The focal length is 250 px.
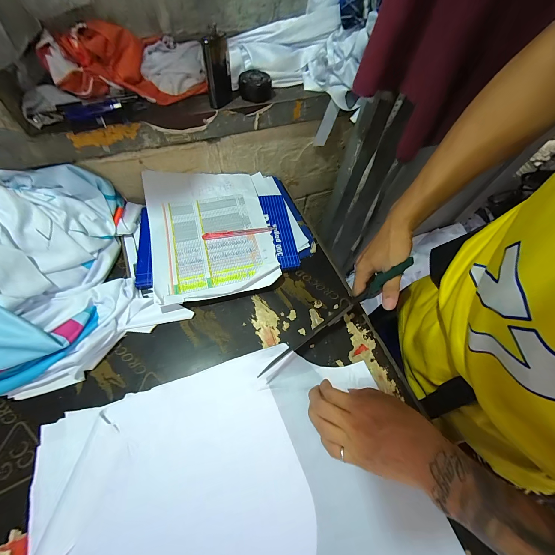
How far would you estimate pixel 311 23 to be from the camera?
435 millimetres

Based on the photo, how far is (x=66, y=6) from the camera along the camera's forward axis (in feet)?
1.058

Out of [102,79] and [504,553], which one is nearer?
[504,553]

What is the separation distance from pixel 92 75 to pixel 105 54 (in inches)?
1.46

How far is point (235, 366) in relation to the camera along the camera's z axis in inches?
15.22

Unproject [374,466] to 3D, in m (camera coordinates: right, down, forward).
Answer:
(0.110, 0.213, 0.283)

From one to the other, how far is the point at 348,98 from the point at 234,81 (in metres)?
0.224

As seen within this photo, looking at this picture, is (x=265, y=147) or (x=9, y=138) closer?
(x=9, y=138)

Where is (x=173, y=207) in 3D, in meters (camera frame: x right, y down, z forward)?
(-0.205, -0.137, 0.493)

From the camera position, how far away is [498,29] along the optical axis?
1.080ft

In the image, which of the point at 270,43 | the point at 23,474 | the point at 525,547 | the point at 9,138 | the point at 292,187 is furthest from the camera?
the point at 292,187

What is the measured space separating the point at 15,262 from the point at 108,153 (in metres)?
0.215

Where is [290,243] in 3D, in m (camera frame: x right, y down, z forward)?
(0.026, -0.067, 0.487)

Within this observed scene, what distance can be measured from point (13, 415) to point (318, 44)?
2.486 feet

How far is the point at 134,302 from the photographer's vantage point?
1.334ft

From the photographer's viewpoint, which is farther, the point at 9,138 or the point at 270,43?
the point at 270,43

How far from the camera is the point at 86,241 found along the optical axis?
1.399 feet

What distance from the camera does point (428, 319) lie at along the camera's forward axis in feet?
1.317

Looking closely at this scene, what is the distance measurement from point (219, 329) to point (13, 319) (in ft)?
0.877

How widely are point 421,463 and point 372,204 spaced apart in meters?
0.617

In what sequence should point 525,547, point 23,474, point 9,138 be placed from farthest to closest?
point 9,138
point 23,474
point 525,547

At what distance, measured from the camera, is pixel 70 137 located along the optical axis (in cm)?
37.5

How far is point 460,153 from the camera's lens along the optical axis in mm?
309
